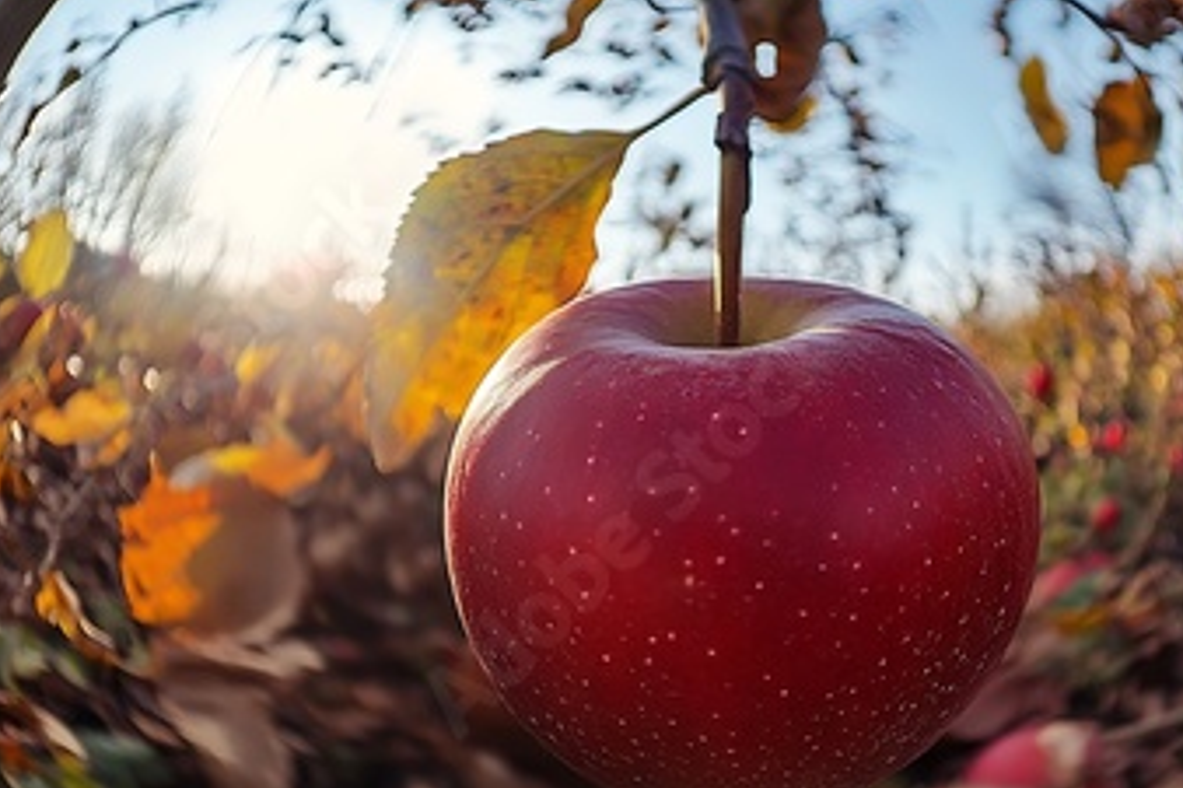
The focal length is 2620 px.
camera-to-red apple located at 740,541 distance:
350 mm
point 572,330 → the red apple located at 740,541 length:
42 mm
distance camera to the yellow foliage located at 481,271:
366 mm
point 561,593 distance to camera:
357 mm
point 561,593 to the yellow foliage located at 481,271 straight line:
47 mm
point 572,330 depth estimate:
369 mm
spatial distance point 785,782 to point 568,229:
84 mm
